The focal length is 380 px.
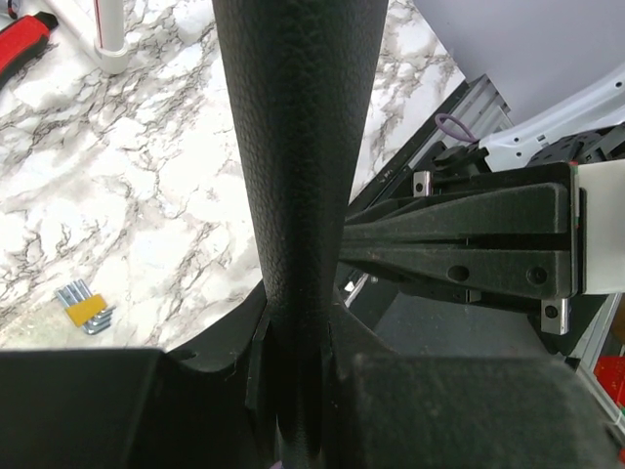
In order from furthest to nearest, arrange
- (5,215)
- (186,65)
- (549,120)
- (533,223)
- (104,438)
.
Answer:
(186,65)
(549,120)
(5,215)
(533,223)
(104,438)

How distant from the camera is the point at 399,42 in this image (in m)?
0.675

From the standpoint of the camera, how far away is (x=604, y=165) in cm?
16.6

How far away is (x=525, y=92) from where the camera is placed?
73.4cm

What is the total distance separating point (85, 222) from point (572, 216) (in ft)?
1.451

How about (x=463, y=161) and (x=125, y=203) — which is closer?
(x=125, y=203)

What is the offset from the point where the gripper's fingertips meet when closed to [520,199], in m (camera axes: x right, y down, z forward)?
(0.097, -0.036, 0.019)

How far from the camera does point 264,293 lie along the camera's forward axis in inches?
4.71

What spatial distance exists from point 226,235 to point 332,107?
44.9cm

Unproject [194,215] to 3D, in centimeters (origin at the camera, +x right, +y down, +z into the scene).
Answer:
(-14.8, -2.9, 47.0)

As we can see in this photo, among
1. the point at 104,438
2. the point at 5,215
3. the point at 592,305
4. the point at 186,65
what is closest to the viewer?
the point at 104,438

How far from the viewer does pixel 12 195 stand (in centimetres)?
38.9

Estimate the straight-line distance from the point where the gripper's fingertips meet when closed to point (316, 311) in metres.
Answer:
0.067

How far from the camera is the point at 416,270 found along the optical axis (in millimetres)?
187

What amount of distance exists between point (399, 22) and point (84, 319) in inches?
26.67

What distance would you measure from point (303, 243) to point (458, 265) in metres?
0.136

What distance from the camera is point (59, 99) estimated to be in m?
0.421

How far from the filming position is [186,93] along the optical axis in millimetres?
487

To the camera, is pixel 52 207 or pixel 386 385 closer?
pixel 386 385

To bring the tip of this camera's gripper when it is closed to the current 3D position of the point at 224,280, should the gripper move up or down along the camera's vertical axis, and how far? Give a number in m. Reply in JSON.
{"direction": "down", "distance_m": 0.033}

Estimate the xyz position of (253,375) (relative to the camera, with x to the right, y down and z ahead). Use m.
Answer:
(-0.012, 0.026, 0.072)

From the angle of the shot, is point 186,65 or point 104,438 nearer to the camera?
point 104,438

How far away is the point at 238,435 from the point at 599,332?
38.64 inches

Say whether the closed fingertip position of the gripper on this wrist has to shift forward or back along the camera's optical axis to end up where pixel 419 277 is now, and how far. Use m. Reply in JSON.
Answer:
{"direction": "forward", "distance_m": 0.071}

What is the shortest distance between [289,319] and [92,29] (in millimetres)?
480

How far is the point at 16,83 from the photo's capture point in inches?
15.94

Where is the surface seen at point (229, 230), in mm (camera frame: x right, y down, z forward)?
(-108, -12, 488)
